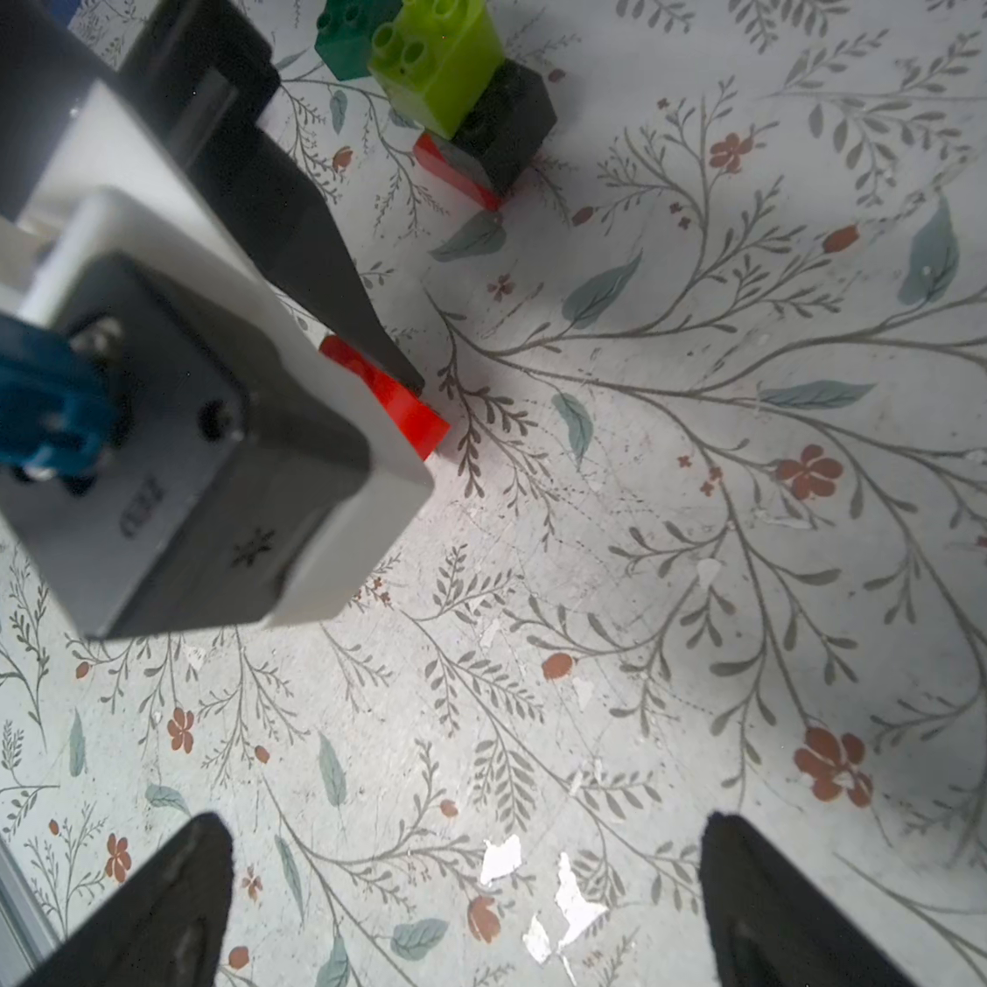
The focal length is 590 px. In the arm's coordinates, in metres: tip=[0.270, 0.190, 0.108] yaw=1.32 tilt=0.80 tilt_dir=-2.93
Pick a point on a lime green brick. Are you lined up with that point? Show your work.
Lime green brick: at (439, 54)
Going straight down, the gripper lands at: (609, 762)
Error right in the image ≈ -0.032 m
Error up in the image ≈ 0.204 m
Image right, in the arm's axes = (cos(yaw), sin(yaw)) = (cos(1.32), sin(1.32)) = (0.248, 0.969)
Image up, in the arm's axes = (-sin(yaw), cos(yaw)) = (-0.969, 0.248)
Move = error right × image right + error up × image up = -0.032 × (0.248, 0.969) + 0.204 × (-0.969, 0.248) = (-0.206, 0.020) m
Target = tip + move = (0.270, 0.190) + (-0.206, 0.020) = (0.064, 0.210) m
Distance to move = √((-0.206)² + 0.020²) = 0.207 m
Lined up (within 0.02 m)? 0.207 ≥ 0.02, so no
